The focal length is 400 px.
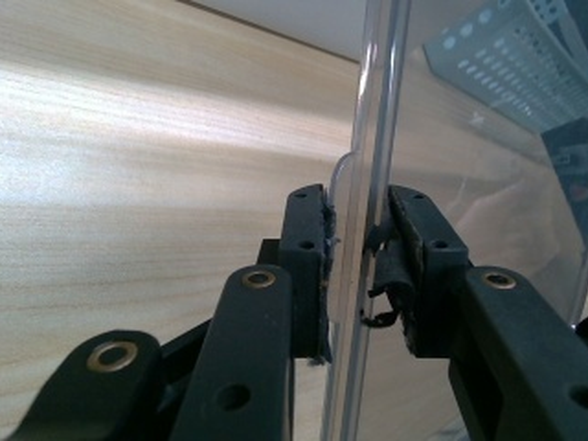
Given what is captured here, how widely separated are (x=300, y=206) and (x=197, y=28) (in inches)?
4.32

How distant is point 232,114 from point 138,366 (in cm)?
12.6

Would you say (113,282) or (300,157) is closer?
(113,282)

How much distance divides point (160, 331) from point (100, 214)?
3.9 cm

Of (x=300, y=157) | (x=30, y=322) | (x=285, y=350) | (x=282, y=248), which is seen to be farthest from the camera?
(x=300, y=157)

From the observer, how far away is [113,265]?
0.392 ft

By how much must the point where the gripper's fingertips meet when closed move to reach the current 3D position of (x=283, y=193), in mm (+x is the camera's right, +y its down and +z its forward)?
(-23, -19, 56)

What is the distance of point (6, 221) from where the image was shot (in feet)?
0.35

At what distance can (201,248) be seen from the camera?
0.453 ft

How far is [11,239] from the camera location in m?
0.11

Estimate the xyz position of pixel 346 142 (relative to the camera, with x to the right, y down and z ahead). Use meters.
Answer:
(0.028, -0.041, 0.208)

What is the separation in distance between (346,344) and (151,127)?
97 millimetres

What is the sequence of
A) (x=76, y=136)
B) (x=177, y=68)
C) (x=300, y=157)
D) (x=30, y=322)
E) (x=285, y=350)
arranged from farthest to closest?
(x=300, y=157) > (x=177, y=68) > (x=76, y=136) > (x=30, y=322) > (x=285, y=350)

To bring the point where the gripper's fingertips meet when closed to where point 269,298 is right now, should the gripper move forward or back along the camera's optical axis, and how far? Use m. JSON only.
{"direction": "back", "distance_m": 0.043}

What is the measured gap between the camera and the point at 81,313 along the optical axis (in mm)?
111

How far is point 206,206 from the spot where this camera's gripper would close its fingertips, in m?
0.06

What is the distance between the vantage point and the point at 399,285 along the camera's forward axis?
8.2 centimetres

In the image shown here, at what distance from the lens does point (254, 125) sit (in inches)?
6.73

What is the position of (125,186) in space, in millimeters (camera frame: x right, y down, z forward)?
(-52, -11, 129)

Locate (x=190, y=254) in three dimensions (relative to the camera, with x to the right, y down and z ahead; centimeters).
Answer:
(-3.4, 1.1, 13.5)

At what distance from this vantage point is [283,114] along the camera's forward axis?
18.4 centimetres

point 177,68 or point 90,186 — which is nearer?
point 90,186

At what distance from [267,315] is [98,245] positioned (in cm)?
7.5

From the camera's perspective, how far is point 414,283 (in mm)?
82

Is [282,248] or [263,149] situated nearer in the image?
[282,248]

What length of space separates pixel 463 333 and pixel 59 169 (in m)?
0.12

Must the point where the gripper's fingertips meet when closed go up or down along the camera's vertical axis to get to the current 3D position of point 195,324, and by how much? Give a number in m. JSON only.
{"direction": "down", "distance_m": 0.025}
